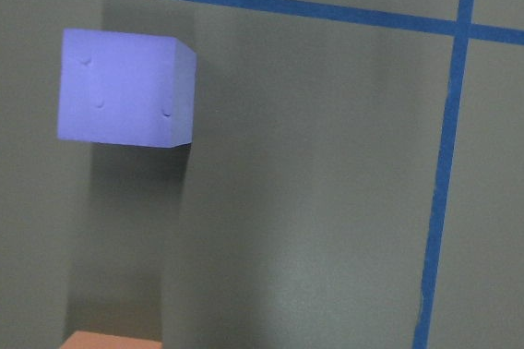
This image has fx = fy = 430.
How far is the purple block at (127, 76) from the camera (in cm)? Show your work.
Actual size: about 6.0 cm
Edge pixels: (123, 143), (131, 33)
Size in the image = sqrt((131 - 123)^2 + (143 - 33)^2) = 110 px
Distance from the camera = focal length * actual size / size in the image = 430 * 6.0 / 110 = 23.5 cm
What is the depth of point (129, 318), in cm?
29.9
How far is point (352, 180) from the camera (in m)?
0.30
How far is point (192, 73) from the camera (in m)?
0.28
